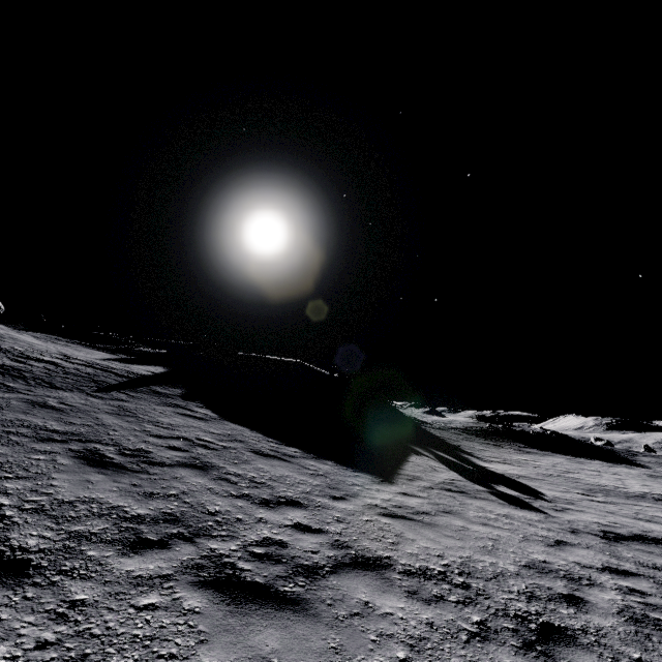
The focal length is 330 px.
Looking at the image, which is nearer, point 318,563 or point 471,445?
point 318,563

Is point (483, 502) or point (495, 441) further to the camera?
point (495, 441)

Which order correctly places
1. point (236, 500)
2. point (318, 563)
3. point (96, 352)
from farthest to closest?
1. point (96, 352)
2. point (236, 500)
3. point (318, 563)

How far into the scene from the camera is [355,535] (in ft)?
17.9

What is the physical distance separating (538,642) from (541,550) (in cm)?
342

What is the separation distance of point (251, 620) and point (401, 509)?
194 inches

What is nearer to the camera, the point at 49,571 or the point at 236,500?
the point at 49,571

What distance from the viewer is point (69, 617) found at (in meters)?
2.74

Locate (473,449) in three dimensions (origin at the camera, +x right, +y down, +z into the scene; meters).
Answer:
(10.27, 8.55, 23.91)

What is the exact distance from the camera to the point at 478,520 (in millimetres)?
7484

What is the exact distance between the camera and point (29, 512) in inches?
159

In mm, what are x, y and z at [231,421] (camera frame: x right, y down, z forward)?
(-3812, 3456, 12641)

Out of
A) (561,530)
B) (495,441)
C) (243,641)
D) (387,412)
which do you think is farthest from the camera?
(495,441)

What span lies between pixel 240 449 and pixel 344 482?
3016 millimetres

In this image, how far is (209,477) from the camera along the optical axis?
6.60m

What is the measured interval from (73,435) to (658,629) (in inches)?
405

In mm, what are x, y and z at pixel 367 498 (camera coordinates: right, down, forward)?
(848, 3858, 7645)

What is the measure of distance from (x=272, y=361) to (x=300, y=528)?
93.4ft

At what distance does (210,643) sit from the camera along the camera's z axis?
2.75 m

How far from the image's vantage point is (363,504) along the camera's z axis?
23.5 ft

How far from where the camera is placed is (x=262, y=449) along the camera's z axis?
384 inches

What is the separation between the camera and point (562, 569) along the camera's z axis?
5691 mm

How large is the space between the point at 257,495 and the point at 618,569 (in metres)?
6.87
